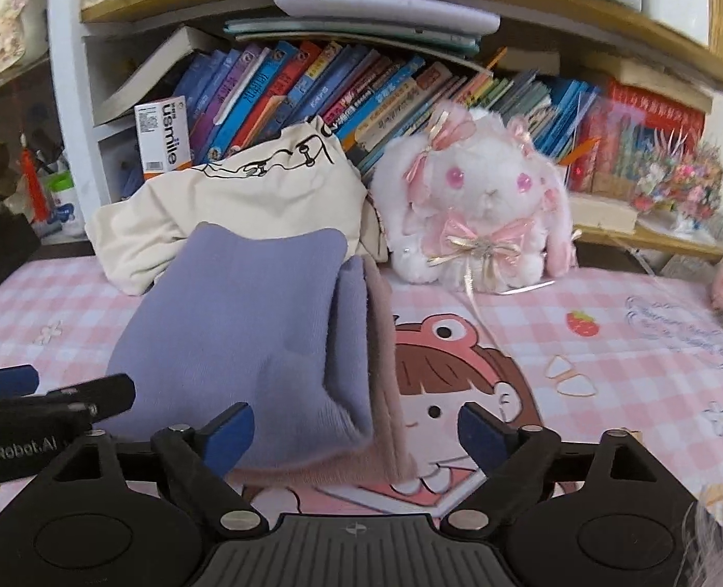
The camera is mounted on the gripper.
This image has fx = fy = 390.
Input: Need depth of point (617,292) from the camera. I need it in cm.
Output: 38.4
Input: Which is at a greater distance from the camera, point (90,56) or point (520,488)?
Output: point (90,56)
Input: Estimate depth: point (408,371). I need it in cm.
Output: 28.9
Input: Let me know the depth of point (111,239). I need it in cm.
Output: 38.6
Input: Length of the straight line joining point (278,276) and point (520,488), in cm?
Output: 26.7
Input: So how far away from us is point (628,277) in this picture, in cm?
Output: 41.6
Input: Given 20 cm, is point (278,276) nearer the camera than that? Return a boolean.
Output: false
